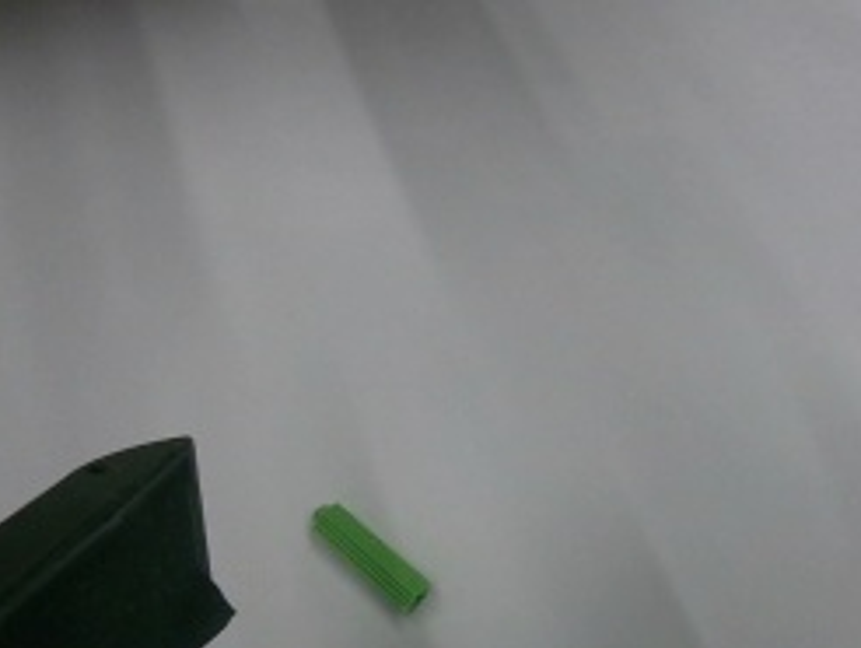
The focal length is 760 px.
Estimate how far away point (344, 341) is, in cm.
16.1
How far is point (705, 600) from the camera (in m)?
0.14
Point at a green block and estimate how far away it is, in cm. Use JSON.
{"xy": [372, 558], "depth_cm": 13.5}
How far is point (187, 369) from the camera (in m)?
0.16
